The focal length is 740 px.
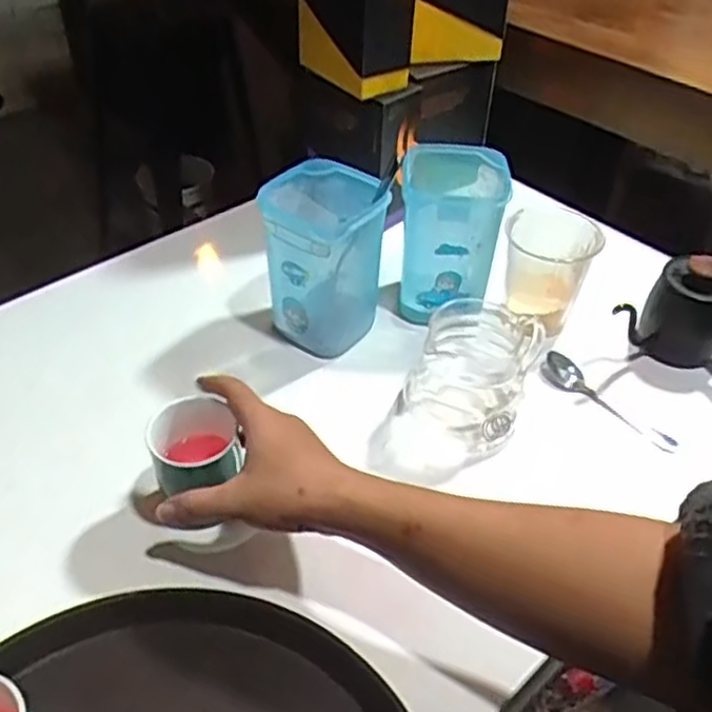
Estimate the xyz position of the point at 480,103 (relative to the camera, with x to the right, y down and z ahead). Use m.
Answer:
(0.142, -0.287, 0.838)

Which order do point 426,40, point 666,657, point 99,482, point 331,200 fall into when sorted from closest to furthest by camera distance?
1. point 666,657
2. point 99,482
3. point 331,200
4. point 426,40

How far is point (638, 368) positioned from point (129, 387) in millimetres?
478

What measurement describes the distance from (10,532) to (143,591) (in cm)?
15.9

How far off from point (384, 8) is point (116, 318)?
0.394m

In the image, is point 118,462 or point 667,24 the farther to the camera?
point 667,24

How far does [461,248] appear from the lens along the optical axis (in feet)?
2.179

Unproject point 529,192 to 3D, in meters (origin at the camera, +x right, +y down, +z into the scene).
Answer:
(0.215, -0.203, 0.912)

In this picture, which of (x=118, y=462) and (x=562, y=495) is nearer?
(x=118, y=462)

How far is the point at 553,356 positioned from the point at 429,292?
0.131m

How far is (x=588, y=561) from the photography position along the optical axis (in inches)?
15.60

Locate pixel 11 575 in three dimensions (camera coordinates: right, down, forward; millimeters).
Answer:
(-274, 174, 585)

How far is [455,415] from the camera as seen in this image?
639mm

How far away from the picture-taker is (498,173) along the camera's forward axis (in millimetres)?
669

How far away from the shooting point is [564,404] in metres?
0.682

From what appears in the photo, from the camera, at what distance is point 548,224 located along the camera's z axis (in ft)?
2.301

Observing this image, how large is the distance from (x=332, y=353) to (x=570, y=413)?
0.229 m

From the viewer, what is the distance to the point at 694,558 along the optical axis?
1.128ft

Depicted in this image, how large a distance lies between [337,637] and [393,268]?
1.455ft

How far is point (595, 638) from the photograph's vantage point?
1.277 feet

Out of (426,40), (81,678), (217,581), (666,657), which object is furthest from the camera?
(426,40)

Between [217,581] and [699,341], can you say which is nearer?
[217,581]

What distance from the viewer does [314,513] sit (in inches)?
18.06
